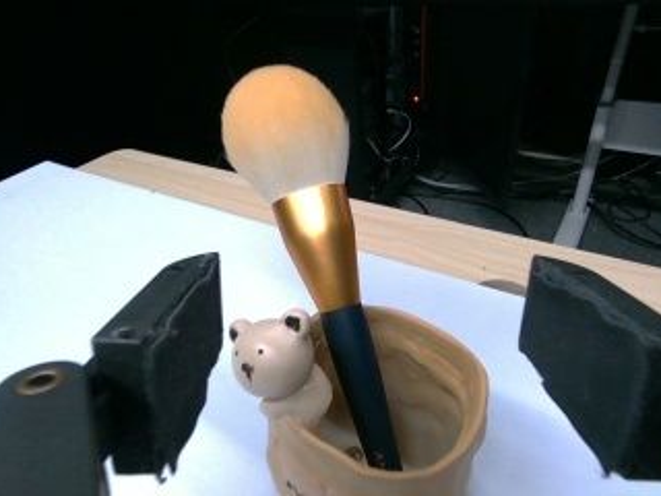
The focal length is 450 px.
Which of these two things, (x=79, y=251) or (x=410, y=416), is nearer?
(x=410, y=416)

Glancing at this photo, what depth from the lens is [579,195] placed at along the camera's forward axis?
1436 millimetres

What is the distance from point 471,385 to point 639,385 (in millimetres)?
96

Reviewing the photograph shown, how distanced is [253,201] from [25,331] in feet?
0.74

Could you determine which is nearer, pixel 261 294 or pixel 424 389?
pixel 424 389

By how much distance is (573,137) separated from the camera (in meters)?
1.60

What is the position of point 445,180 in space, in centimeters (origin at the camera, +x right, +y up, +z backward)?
(44.7, 26.2, -175.5)

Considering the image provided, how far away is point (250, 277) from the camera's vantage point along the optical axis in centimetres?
32.8

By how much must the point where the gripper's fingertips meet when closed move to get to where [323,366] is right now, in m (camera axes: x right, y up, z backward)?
(-0.011, -0.041, -0.069)

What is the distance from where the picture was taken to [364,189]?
1.49 metres

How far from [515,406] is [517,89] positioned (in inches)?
47.27

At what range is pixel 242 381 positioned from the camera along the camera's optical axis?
0.14m

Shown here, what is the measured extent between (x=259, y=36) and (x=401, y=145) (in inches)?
25.29

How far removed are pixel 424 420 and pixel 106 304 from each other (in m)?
0.24

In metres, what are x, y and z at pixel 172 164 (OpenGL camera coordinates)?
(-0.195, 0.104, -0.553)

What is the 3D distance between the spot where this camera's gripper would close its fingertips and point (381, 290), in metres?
0.20

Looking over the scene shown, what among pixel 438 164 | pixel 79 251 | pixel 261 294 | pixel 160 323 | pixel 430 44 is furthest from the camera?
pixel 438 164

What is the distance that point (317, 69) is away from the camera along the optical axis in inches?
49.98

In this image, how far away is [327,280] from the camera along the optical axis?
0.546ft

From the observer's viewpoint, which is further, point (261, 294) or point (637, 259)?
point (637, 259)

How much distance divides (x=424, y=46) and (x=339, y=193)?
5.300ft

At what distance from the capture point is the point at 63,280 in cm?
34.9

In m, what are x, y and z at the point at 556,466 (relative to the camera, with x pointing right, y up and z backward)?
(0.101, -0.097, -0.199)

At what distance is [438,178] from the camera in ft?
5.79

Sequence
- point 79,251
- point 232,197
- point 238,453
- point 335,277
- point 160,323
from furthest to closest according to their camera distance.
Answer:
point 232,197 > point 79,251 > point 238,453 > point 335,277 > point 160,323

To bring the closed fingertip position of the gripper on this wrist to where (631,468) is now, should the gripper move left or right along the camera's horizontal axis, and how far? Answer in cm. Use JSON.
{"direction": "right", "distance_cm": 4.0}

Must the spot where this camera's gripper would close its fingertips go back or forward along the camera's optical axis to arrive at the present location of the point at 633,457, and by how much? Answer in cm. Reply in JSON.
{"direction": "back", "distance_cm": 4.2}
